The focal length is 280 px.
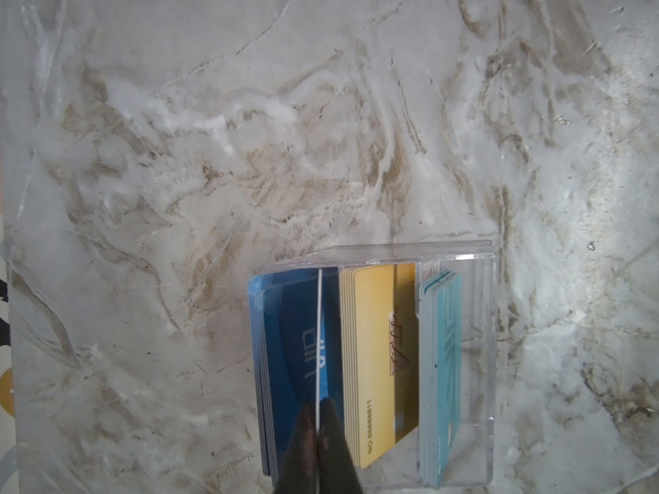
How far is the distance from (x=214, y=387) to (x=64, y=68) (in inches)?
9.55

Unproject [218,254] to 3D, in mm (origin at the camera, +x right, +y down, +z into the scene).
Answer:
(-77, 5, 189)

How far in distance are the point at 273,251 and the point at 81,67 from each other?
0.186 m

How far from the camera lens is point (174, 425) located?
205 mm

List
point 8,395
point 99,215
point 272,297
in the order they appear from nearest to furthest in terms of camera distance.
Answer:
point 272,297 → point 99,215 → point 8,395

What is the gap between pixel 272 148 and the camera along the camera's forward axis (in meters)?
0.178

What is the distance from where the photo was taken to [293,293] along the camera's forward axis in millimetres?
117

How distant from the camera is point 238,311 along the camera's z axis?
19.1 centimetres

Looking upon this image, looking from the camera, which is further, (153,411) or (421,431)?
(153,411)

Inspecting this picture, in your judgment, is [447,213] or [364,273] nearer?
[364,273]

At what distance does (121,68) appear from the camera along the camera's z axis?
0.189 metres

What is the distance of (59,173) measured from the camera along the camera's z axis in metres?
0.204

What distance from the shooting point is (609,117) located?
152 millimetres

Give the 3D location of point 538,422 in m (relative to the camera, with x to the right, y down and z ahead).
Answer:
(0.124, 0.098, 0.168)

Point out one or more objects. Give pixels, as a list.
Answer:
- clear case (489, 363)

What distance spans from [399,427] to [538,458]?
110mm

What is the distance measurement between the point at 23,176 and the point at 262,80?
0.207 metres

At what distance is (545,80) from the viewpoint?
0.509 feet
